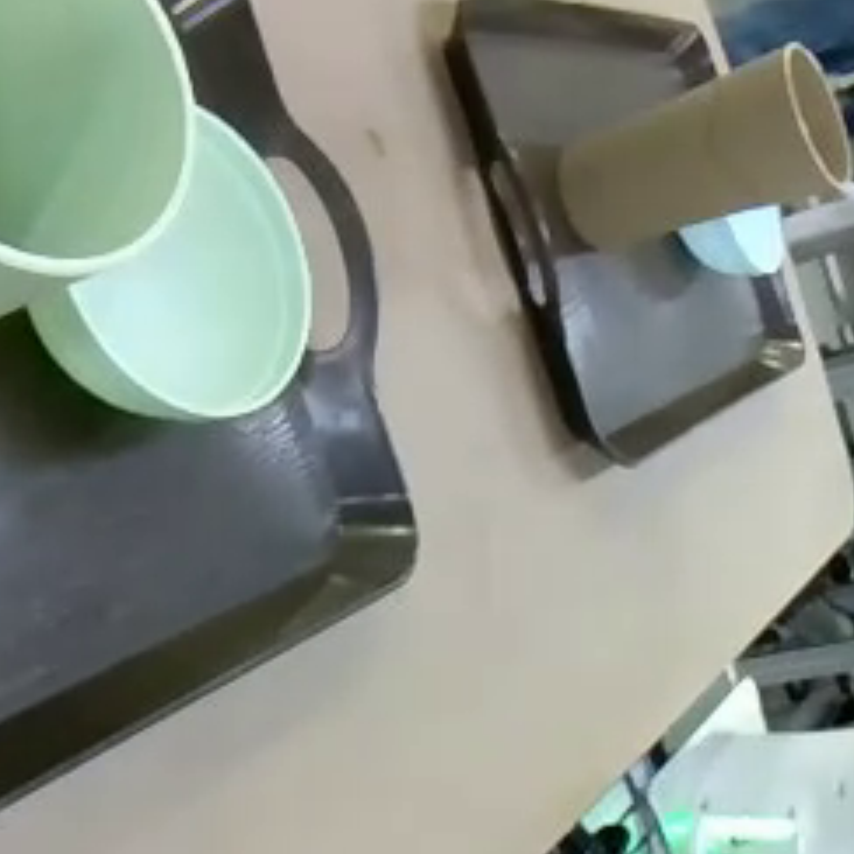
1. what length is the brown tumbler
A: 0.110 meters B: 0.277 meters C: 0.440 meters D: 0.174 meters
D
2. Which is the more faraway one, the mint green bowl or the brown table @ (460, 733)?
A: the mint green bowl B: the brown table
B
